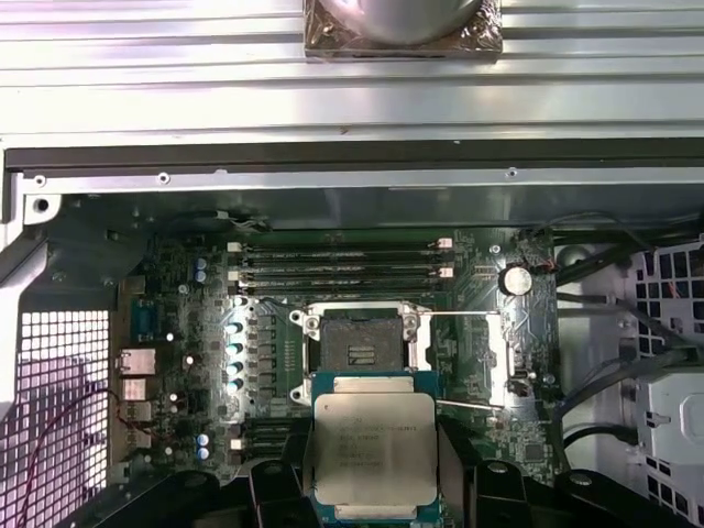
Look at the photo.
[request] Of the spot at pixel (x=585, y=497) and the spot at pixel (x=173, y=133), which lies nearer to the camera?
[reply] Comparing the spot at pixel (x=585, y=497) with the spot at pixel (x=173, y=133), the nearer to the camera is the spot at pixel (x=585, y=497).
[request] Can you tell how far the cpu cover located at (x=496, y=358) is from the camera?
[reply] The camera sees the cpu cover located at (x=496, y=358) at a depth of 31.1 cm.
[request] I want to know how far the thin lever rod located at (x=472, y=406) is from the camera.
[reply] The thin lever rod located at (x=472, y=406) sits 30.8 cm from the camera.
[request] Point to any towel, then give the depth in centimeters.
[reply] I can't spot any towel.
